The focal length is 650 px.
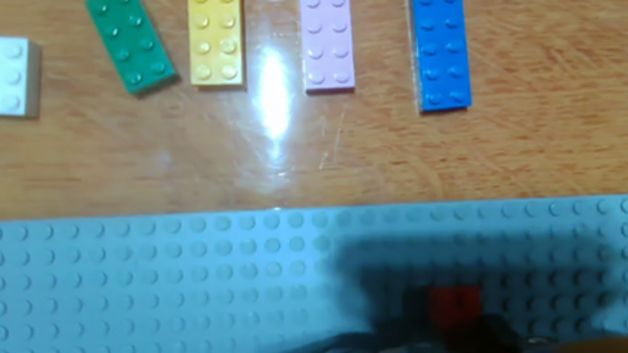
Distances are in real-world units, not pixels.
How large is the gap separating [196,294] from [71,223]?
4.7 cm

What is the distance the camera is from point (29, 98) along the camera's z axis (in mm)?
211

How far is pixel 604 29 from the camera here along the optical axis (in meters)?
0.22

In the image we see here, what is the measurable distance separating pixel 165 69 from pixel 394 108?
2.96 inches

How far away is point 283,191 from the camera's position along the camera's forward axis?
0.22m

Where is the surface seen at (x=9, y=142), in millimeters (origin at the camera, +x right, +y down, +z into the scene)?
(-99, -11, 218)

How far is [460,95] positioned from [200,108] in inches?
3.36

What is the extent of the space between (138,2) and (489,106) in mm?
119

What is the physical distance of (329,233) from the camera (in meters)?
0.22

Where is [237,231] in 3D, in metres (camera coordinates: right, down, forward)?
(-0.025, 0.018, 0.216)

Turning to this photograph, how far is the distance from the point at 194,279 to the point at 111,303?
28mm

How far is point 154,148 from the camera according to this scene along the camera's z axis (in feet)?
0.71

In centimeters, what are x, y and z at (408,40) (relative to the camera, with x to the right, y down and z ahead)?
(3.2, -4.6, 21.8)

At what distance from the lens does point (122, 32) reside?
0.683 feet

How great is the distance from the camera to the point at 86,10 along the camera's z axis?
218mm

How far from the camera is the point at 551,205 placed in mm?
215

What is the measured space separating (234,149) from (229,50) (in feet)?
0.11

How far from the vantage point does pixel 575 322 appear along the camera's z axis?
21.6 centimetres
